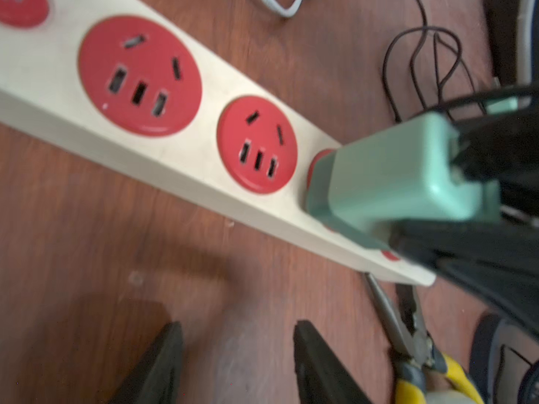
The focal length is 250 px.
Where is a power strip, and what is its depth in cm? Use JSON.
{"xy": [5, 71], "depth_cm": 6.9}
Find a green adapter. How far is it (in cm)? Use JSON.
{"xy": [389, 178], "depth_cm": 8.3}
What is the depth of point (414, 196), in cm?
7.8
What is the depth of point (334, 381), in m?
0.06
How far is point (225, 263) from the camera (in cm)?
10.6
